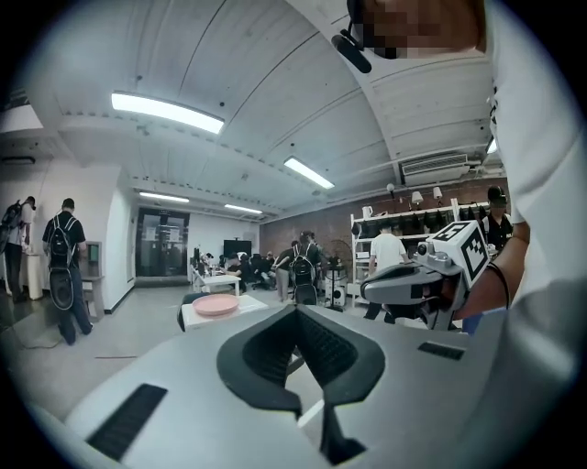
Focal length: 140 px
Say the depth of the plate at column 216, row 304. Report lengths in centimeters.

Around 68.7 centimeters.

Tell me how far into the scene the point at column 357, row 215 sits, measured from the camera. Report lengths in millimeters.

Around 3415 millimeters.

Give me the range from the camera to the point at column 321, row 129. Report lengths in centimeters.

Around 170.5 centimeters.

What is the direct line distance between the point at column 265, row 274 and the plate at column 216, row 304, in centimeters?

Around 381.0 centimeters.

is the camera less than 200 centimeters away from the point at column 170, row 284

Nope.

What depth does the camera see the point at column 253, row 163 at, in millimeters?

Around 2327 millimeters.

